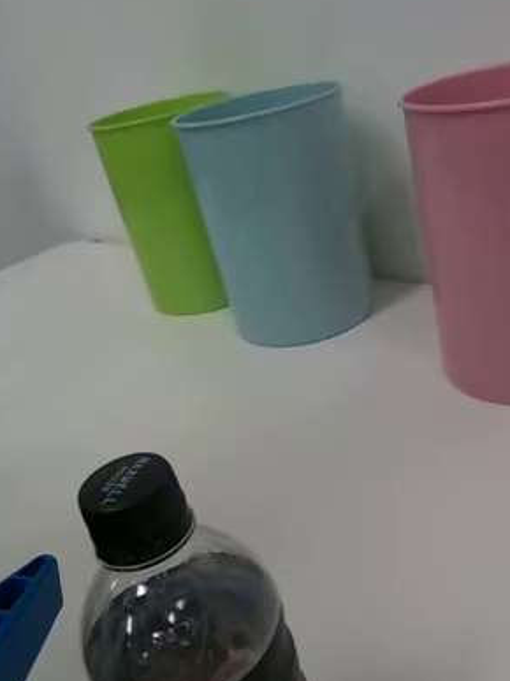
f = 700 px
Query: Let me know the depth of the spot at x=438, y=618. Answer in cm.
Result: About 34.9 cm.
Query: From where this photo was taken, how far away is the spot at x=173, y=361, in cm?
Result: The camera is 71.1 cm from the spot at x=173, y=361.
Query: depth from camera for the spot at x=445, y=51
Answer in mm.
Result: That's 603 mm.
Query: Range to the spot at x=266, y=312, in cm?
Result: I'd say 66.5 cm.
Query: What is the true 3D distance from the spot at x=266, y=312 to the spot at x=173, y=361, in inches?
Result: That's roughly 4.5 in.
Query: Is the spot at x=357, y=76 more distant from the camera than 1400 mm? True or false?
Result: false
